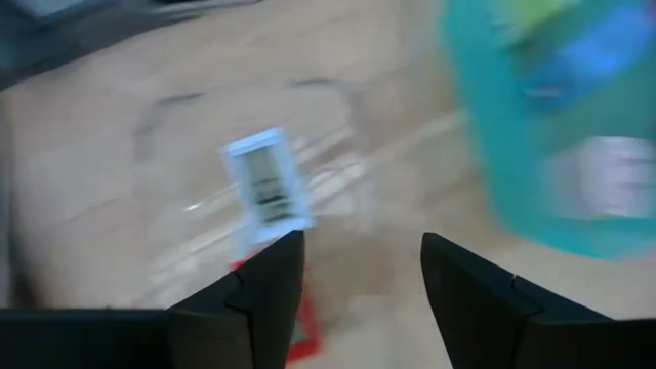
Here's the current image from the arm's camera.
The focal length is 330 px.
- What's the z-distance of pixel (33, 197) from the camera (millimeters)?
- 207 mm
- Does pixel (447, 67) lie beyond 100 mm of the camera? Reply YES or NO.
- YES
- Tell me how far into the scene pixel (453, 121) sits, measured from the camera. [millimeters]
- 223 mm
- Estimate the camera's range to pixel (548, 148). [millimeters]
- 222 mm
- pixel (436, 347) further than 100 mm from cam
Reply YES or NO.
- YES
